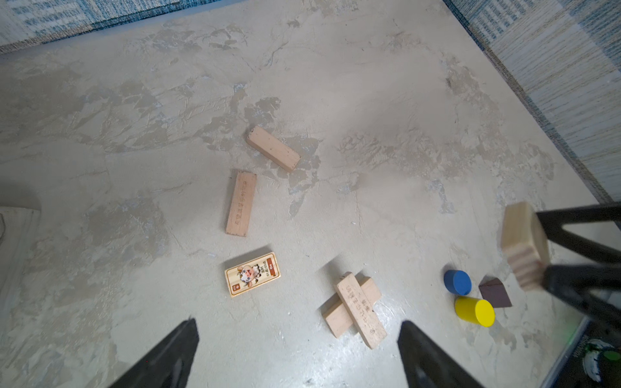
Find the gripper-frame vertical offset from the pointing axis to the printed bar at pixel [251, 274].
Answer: 109 millimeters down
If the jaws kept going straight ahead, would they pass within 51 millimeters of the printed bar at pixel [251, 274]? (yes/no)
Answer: no
